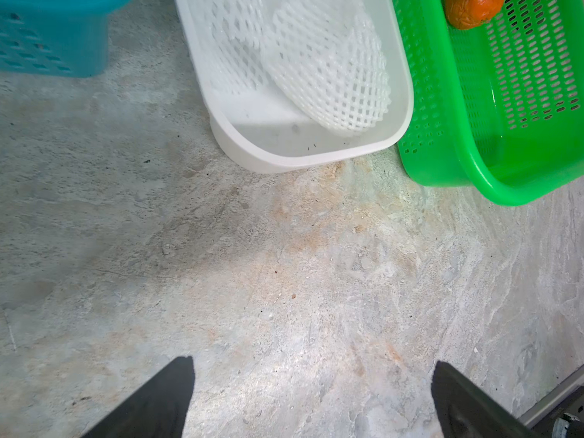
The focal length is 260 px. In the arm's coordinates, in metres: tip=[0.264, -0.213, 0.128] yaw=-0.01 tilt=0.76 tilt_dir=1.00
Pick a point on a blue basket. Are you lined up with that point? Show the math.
Blue basket: at (43, 16)
Where the gripper would land if it went straight down: (248, 310)
Offset right in the image ~ -0.093 m
Offset up in the image ~ 0.112 m
Image right, in the arm's axes = (cos(yaw), sin(yaw)) = (cos(-0.01), sin(-0.01)) = (1.000, -0.010)
Image up, in the arm's axes = (-sin(yaw), cos(yaw)) = (0.010, 1.000)
Move = offset right * image right + offset up * image up = -0.093 * (1.000, -0.010) + 0.112 * (0.010, 1.000) = (-0.092, 0.113) m
Target = tip + move = (0.264, -0.213) + (-0.092, 0.113) = (0.172, -0.100) m
Distance to move = sqrt((-0.092)**2 + 0.113**2) = 0.146 m
Lined up (within 0.02 m)? 0.146 >= 0.02, so no
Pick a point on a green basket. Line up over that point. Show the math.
Green basket: at (508, 130)
Where the gripper would land if it went straight down: (248, 310)
Offset right in the image ~ 0.344 m
Offset up in the image ~ 0.201 m
Image right, in the arm's axes = (cos(yaw), sin(yaw)) = (cos(-0.01), sin(-0.01)) = (1.000, -0.010)
Image up, in the arm's axes = (-sin(yaw), cos(yaw)) = (0.010, 1.000)
Move = offset right * image right + offset up * image up = 0.344 * (1.000, -0.010) + 0.201 * (0.010, 1.000) = (0.346, 0.198) m
Target = tip + move = (0.264, -0.213) + (0.346, 0.198) = (0.610, -0.015) m
Distance to move = sqrt(0.346**2 + 0.198**2) = 0.399 m
Lined up already (within 0.02 m)? 0.399 >= 0.02, so no
